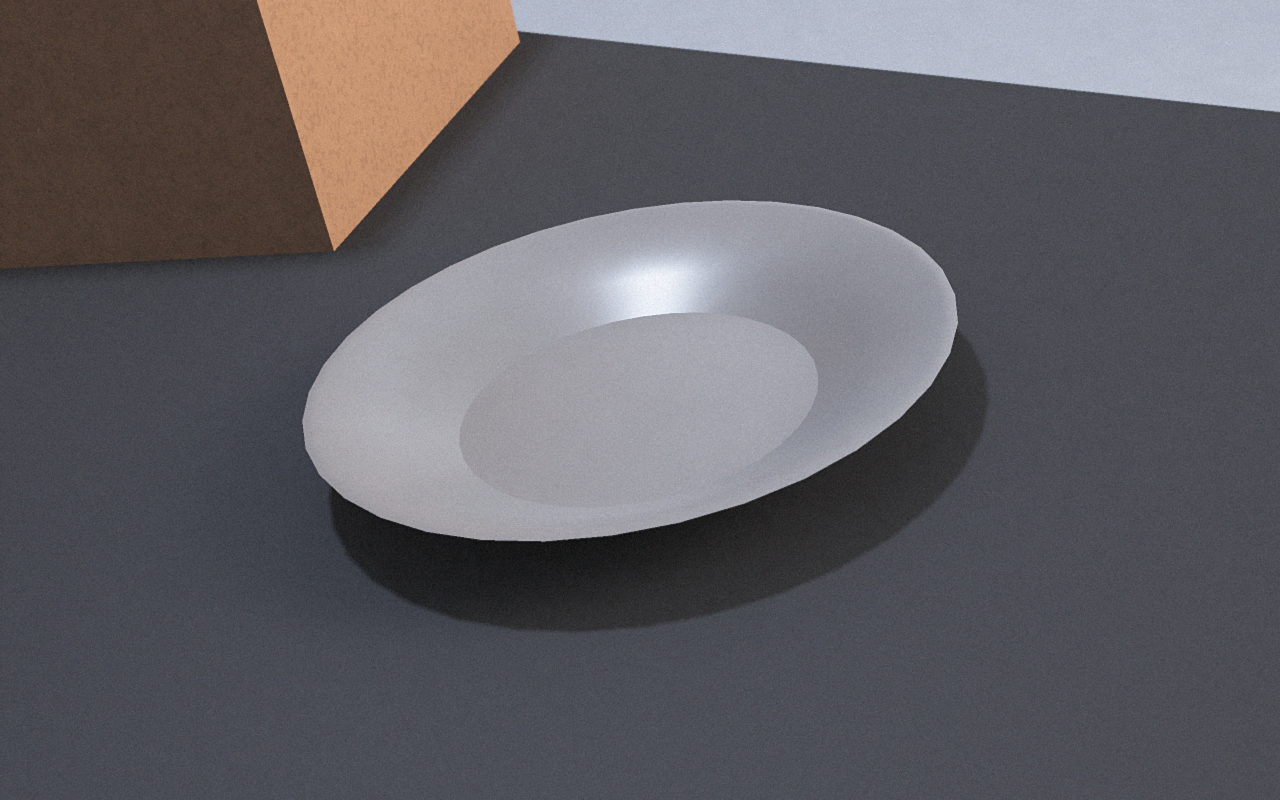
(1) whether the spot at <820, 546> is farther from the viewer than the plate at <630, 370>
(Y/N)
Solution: N
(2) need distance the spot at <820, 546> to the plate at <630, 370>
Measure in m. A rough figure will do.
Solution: 0.10 metres
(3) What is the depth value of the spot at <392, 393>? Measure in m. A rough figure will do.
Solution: 0.45 metres
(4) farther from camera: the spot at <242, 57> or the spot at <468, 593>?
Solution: The spot at <242, 57>
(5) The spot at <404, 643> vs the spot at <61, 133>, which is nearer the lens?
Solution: The spot at <404, 643>
